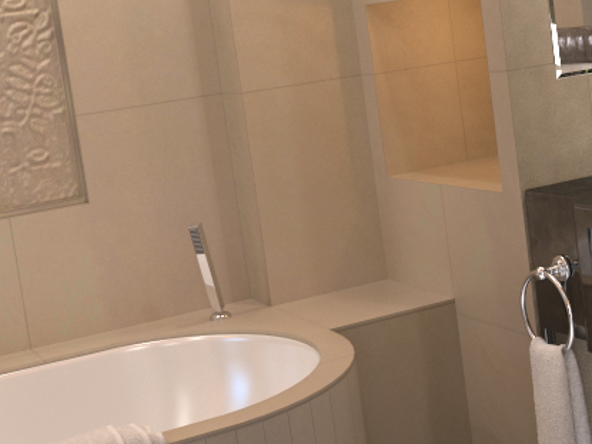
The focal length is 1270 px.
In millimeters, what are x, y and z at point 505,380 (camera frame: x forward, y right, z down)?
(3178, 528, 398)

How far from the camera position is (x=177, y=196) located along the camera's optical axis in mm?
3570

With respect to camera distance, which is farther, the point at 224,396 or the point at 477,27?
the point at 477,27

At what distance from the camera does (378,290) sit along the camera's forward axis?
356 cm

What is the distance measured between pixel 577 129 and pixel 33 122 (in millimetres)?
1439

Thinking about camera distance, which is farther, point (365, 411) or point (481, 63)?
point (481, 63)

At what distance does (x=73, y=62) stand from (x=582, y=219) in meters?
1.49

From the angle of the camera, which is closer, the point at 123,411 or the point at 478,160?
the point at 123,411

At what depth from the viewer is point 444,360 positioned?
335cm

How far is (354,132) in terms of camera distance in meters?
3.60

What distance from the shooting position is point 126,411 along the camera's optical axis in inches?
132

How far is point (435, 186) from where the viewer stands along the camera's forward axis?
332 centimetres

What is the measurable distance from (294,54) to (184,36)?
12.3 inches

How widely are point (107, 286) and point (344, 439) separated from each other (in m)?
1.00

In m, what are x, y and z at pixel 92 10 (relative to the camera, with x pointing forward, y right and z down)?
(3.42, -0.55, -0.57)

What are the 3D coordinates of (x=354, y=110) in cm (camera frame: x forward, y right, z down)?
(360, 17, -32)

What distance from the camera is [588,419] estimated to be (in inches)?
111

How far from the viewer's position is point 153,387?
337cm

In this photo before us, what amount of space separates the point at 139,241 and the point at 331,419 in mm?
1015

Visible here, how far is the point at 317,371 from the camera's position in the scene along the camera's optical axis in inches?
112

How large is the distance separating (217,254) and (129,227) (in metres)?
0.27
